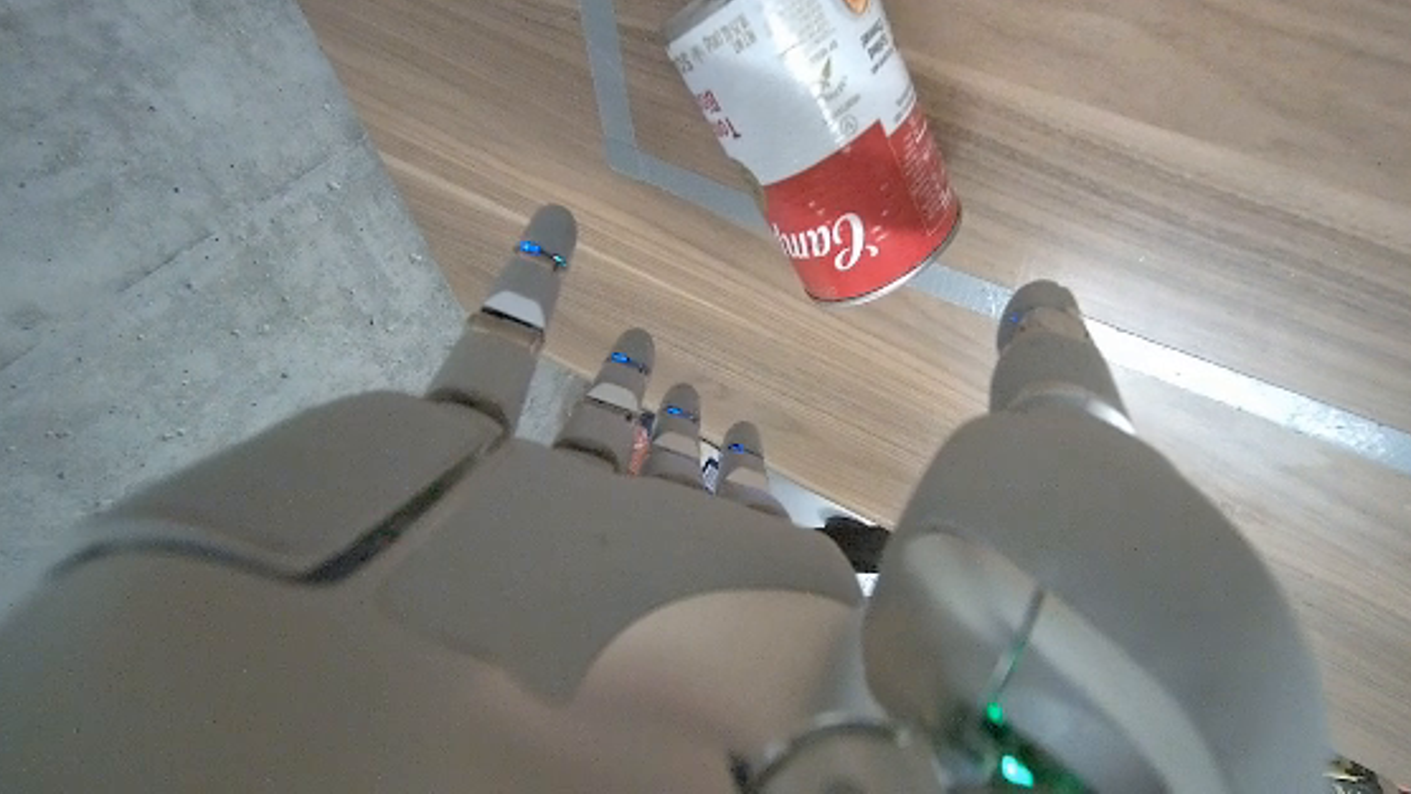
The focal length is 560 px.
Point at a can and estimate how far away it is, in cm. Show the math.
Position in the image: (785, 57)
Endpoints: (741, 164), (905, 68)
Size in pixels = √((905 - 741)² + (164 - 68)²) = 190 px
Actual size ≈ 5.8 cm
Distance from the camera = focal length · actual size / size in pixels = 560 · 5.8 / 190 = 17.1 cm
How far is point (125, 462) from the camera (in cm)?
34.5
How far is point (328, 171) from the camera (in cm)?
38.9
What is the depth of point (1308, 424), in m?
0.232
